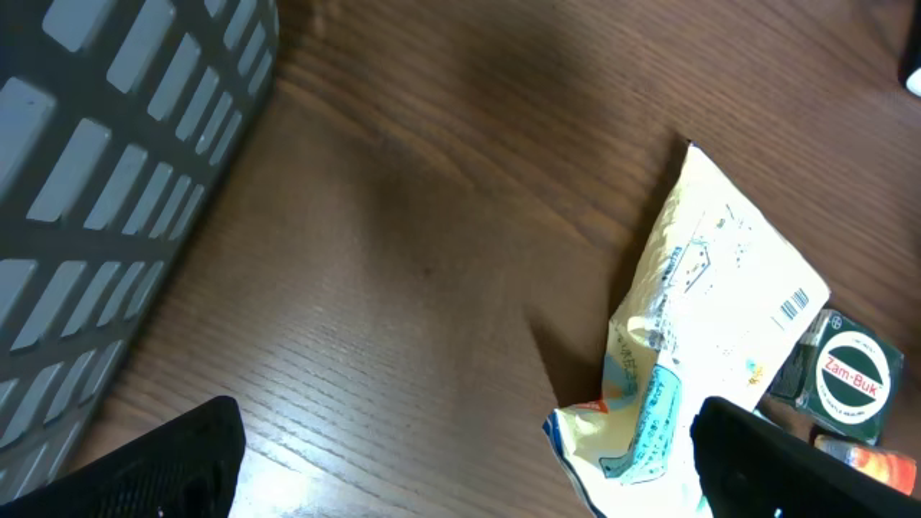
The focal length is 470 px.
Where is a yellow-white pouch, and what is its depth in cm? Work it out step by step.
Position in the image: (727, 297)
Endpoints: (614, 314), (764, 391)
Apparent size = √((764 − 614)² + (391 − 314)²) = 169 px
Real size ≈ 9.8 cm
Distance from the camera = focal length × real size / apparent size = 470 × 9.8 / 169 = 27.3 cm
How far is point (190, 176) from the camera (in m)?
0.184
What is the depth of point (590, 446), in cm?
21.2
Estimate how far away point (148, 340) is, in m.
0.241
